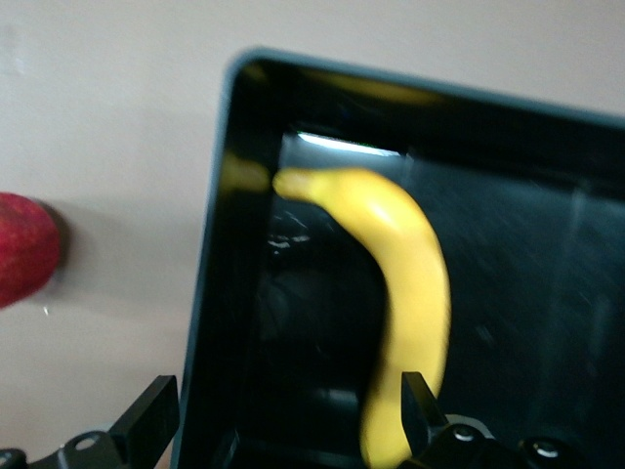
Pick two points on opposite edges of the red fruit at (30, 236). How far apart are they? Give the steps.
Physical size ≈ 5.8 cm
Edges: (30, 200), (30, 294)
Size in pixels = 294 − 200 = 94 px
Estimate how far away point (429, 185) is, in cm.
23.4
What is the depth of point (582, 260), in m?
0.236
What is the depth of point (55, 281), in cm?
25.4
